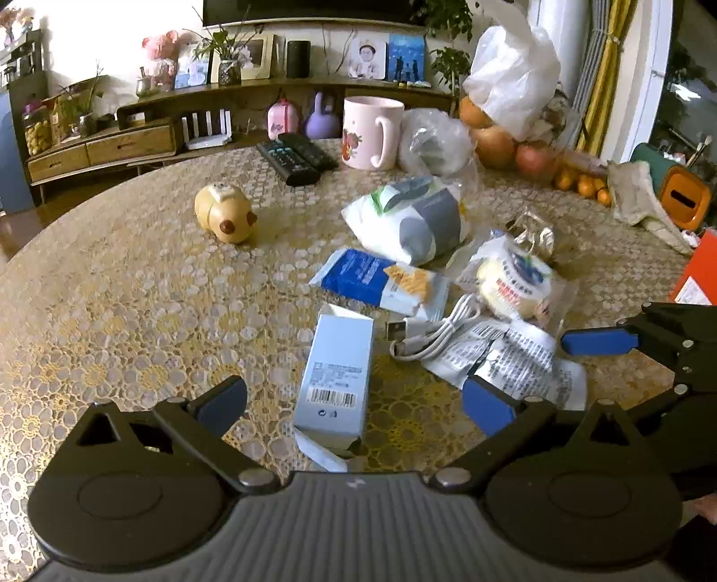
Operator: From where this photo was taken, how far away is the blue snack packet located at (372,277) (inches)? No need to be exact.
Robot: 9 in
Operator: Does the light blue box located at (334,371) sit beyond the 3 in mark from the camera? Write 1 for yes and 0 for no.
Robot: 1
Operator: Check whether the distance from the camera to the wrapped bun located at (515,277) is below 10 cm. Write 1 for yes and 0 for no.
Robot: 0
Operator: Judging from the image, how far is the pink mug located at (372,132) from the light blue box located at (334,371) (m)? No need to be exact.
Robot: 0.34 m
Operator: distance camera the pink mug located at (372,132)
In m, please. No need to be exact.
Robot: 0.39 m
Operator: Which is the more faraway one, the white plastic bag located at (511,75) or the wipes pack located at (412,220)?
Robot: The white plastic bag
